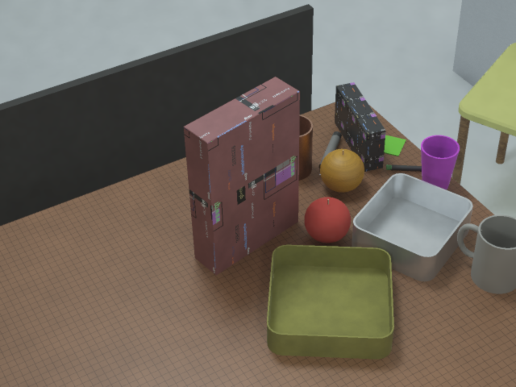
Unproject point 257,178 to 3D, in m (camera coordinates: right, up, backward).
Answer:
(-0.001, 0.025, -1.648)

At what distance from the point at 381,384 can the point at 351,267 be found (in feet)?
0.822

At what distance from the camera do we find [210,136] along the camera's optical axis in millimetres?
1524

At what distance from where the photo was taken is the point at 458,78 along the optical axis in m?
3.670

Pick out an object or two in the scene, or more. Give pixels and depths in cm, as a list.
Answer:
- pen (404, 168): 189.6 cm
- bin (413, 225): 178.5 cm

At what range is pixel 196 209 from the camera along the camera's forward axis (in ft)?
5.394

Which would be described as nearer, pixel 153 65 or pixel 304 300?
pixel 304 300

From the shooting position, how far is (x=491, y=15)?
3.393 metres

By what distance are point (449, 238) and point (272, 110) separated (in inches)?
14.84

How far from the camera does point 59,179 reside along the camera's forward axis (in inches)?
81.35

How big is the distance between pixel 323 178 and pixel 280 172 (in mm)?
171

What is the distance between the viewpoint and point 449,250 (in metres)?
1.707

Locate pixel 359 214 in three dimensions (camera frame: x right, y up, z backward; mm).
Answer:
(177, -36, -1728)

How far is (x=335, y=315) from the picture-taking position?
1.627 metres

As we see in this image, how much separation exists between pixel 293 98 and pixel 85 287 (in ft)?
1.567

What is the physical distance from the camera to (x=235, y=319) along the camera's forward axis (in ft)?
5.343

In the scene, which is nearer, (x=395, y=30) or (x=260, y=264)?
(x=260, y=264)

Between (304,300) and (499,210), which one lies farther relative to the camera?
(499,210)
